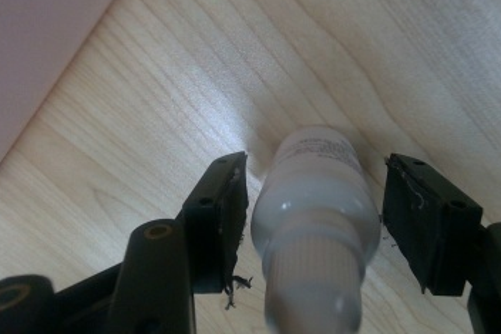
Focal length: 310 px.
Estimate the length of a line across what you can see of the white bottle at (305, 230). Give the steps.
True span ≈ 3.0 cm
Endpoints: (252, 230), (379, 230)
Span in pixels = 379 - 252 = 127 px
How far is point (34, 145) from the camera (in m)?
0.127
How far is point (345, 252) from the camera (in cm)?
6.1
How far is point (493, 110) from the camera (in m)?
0.106
